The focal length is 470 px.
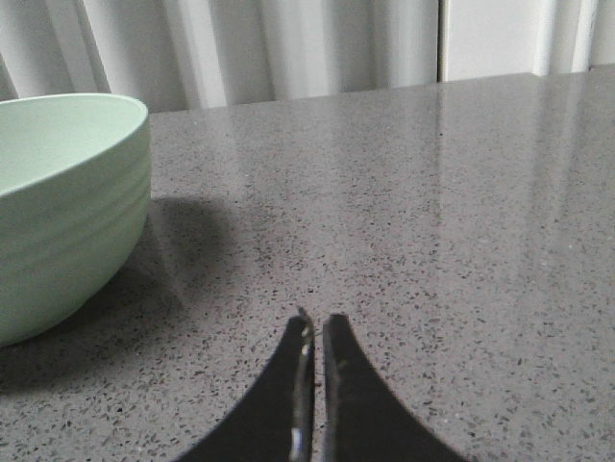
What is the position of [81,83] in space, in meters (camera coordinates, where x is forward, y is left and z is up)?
(0.671, 0.325, 0.194)

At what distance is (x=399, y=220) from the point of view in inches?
12.66

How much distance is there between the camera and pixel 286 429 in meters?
0.069

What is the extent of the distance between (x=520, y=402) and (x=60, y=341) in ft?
0.732

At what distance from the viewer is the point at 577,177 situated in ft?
1.146

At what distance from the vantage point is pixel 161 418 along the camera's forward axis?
19.9 cm

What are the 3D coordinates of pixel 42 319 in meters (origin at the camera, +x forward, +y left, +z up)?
(0.224, 0.127, -0.046)

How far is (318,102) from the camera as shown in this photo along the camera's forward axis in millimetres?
614

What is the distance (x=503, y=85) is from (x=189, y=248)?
45.6 cm

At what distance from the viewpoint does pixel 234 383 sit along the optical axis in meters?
0.211

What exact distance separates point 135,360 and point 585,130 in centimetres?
41.5

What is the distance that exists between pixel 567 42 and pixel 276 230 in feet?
1.596

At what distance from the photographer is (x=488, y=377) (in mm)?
200

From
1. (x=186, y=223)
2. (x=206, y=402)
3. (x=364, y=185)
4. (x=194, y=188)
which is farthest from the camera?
(x=194, y=188)

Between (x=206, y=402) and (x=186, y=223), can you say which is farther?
(x=186, y=223)

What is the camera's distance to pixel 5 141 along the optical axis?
1.077 feet

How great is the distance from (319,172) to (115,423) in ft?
0.854

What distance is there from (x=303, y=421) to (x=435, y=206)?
28.1cm

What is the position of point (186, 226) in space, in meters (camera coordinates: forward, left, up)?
(0.347, 0.092, -0.004)

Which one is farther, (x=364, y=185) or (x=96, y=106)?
(x=364, y=185)

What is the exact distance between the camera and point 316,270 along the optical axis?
28.1 cm

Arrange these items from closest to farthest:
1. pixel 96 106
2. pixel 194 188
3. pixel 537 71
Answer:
pixel 96 106, pixel 194 188, pixel 537 71

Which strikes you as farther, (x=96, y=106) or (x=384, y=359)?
(x=96, y=106)
